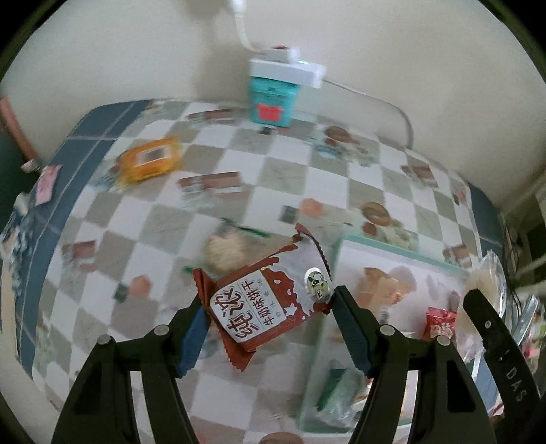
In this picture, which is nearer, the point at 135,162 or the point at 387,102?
the point at 135,162

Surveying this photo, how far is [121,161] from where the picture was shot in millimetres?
245

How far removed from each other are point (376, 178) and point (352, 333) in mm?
315

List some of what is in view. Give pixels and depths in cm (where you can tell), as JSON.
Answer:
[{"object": "white power strip", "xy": [284, 71], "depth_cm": 25.1}, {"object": "orange packet", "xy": [148, 162], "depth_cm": 24.8}, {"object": "small pink packet", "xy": [46, 182]}, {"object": "brown-and-white biscuit packet", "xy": [264, 302], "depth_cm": 10.2}, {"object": "round bun packet", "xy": [225, 249], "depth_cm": 22.7}, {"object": "teal-edged tray", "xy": [402, 254], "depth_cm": 24.3}]

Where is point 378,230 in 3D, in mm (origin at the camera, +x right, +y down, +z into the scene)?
(155, -7, 279)

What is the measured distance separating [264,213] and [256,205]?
0.02 m

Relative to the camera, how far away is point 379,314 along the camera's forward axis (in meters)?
0.19

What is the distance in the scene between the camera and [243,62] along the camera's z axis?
29.5cm

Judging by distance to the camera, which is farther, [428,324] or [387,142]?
[387,142]

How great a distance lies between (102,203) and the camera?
257mm

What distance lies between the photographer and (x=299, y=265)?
0.11m

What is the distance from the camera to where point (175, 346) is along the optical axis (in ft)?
0.21

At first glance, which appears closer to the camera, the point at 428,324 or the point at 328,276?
the point at 328,276

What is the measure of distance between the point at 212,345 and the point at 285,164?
269mm

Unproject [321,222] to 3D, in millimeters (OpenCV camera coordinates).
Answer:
(66, -16, 275)

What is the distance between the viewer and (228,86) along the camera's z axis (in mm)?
348

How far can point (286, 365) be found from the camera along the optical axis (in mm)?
200

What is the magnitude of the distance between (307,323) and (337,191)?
0.631ft
